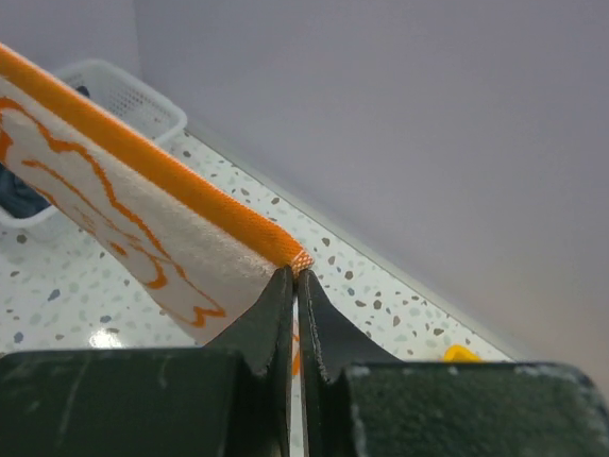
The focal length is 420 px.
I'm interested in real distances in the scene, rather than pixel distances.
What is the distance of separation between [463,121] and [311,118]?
9.95 inches

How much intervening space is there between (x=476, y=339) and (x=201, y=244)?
2.217ft

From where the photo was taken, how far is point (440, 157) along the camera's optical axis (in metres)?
0.598

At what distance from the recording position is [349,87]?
61.6 centimetres

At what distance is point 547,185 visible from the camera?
1.738ft

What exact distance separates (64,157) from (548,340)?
752 mm

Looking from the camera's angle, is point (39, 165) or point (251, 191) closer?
point (39, 165)

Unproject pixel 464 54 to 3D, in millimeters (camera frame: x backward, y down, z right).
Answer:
(-492, -205, 189)

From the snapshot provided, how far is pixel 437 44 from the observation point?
19.83 inches

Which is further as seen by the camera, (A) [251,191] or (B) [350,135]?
(A) [251,191]

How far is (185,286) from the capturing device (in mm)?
176

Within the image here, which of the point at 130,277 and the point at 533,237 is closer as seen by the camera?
the point at 533,237

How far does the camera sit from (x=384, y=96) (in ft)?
1.937

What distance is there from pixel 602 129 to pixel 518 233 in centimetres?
18.5

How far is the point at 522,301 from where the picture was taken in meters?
0.670

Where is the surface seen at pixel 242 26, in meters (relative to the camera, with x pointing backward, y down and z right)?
(-0.667, -0.325, -0.099)

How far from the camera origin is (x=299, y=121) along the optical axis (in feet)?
2.366
